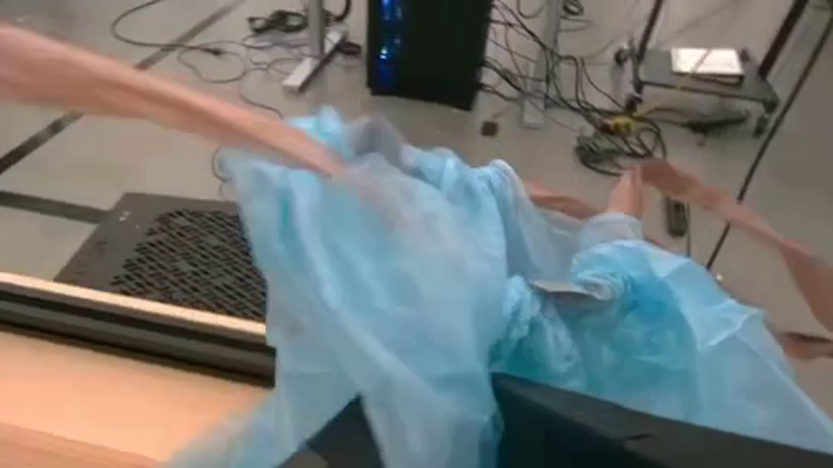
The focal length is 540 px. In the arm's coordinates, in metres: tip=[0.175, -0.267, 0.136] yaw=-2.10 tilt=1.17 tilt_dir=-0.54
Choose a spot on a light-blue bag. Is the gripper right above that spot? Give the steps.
Light-blue bag: at (438, 289)
Going straight down, the gripper lands at: (438, 392)
Offset right in the picture ≈ -0.002 m
Offset up in the picture ≈ 0.003 m
Picture right, in the arm's axes = (cos(yaw), sin(yaw)) = (cos(-2.10), sin(-2.10)) = (-0.505, -0.863)
Picture up, in the arm's axes = (-sin(yaw), cos(yaw)) = (0.863, -0.505)
Move = offset right × picture right + offset up × picture up = -0.002 × (-0.505, -0.863) + 0.003 × (0.863, -0.505) = (0.004, 0.000) m
New position = tip + move = (0.175, -0.267) + (0.004, 0.000) = (0.179, -0.267) m
Length of the move = √(0.004² + 0.000²) = 0.004 m
Lined up (within 0.02 m)? 0.004 < 0.02, so yes
